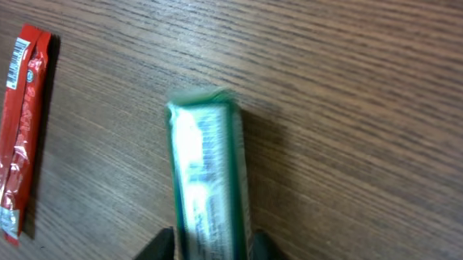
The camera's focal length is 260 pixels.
**Question:** How far ahead of your fingertips is the red stick pack near (14, 162), counting only the way the gripper faces (m)? Format: JSON
**Answer:** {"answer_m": 0.084}

**Question:** what sideways move puts the gripper in line with the red stick pack near (14, 162) (m)? Format: JSON Use signs: + is right.
**Answer:** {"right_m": -0.137}

